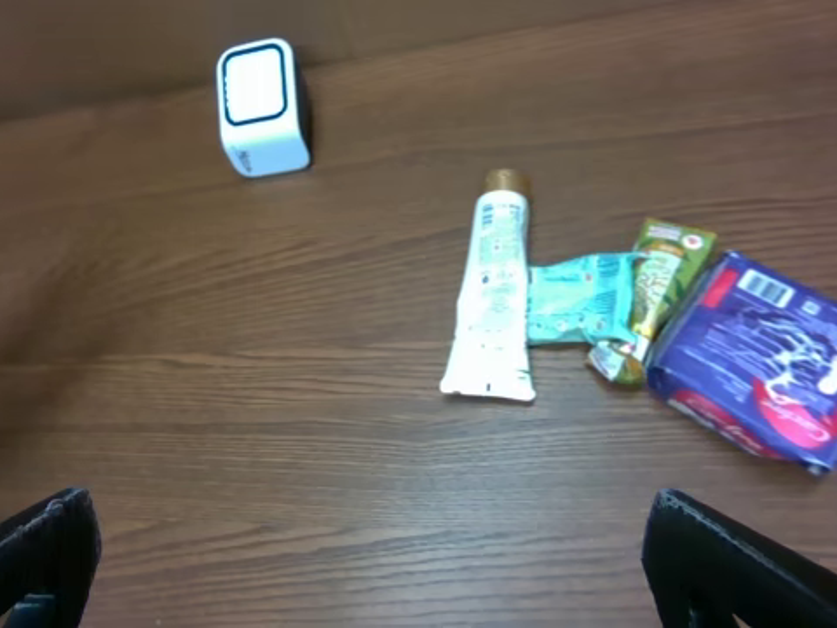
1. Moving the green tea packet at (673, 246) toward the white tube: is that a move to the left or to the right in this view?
left
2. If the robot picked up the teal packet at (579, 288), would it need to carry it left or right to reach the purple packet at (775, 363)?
right
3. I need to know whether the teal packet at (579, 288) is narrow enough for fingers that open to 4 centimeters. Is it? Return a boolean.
false
